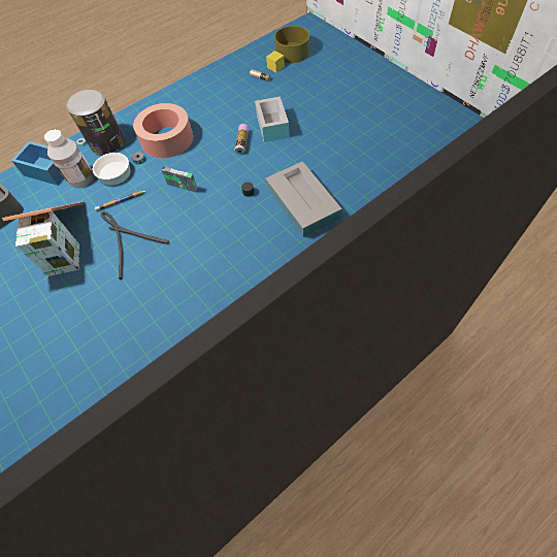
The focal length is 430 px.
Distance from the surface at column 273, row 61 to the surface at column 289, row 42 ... 0.120 metres
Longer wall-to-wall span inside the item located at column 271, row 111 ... 0.067 metres
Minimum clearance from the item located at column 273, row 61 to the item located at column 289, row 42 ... 0.011 metres
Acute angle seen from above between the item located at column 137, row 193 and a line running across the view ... 25 degrees
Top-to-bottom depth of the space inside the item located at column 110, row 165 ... 0.019 metres
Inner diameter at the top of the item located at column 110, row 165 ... 0.067 metres
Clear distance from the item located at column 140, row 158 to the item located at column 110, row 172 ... 0.010 metres
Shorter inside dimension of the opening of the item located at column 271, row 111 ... 0.038 metres
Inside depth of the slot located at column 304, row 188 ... 0.013 metres
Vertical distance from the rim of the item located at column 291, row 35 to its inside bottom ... 0.041 metres
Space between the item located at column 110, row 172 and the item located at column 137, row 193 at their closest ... 0.042 metres
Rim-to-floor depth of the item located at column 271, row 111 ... 0.032 metres
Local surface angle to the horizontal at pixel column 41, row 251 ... 90 degrees
